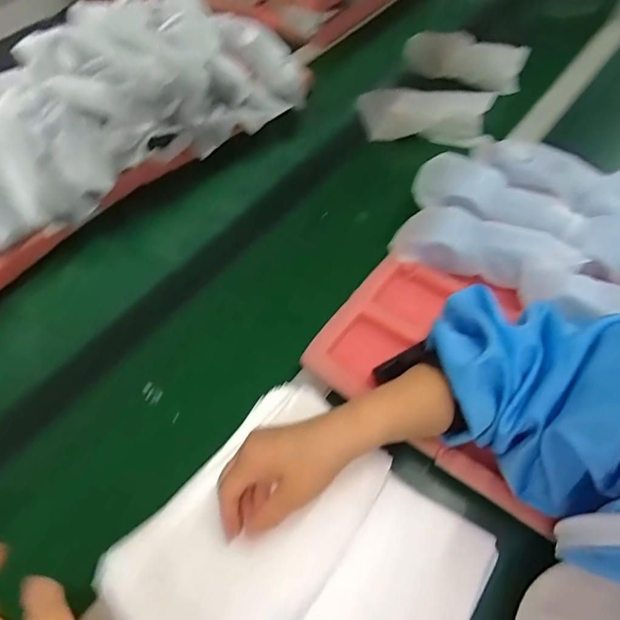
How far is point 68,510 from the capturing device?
47.9cm

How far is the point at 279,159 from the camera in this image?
0.795 metres

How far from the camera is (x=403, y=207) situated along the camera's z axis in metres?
0.752

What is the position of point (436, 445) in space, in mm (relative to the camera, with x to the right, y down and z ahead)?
(117, 125, 404)

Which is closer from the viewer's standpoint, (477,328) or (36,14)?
(477,328)

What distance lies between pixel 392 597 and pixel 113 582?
0.241m

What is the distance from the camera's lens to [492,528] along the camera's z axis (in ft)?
1.276

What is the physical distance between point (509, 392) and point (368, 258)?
29.7 centimetres

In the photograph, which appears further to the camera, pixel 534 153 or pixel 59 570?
pixel 534 153

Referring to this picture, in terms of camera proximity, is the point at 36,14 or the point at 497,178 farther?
the point at 36,14

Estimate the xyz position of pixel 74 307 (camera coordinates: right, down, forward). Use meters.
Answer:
(-0.362, -0.003, 0.673)

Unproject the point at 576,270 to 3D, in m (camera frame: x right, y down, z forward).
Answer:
(0.280, -0.042, 0.461)

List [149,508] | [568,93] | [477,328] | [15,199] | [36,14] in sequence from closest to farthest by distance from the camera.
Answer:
[477,328]
[149,508]
[15,199]
[568,93]
[36,14]

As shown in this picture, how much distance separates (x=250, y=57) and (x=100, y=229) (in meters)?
0.352

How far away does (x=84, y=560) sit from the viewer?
46.1 centimetres

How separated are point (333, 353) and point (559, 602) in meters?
0.269

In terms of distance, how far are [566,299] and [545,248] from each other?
0.065 metres

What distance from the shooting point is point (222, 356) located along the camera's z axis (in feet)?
1.770

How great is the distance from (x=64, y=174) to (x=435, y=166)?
0.485m

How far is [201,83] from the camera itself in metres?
0.640

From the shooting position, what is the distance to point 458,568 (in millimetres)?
402

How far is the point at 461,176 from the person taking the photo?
20.81 inches

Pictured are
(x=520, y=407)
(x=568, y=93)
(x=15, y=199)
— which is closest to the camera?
(x=520, y=407)
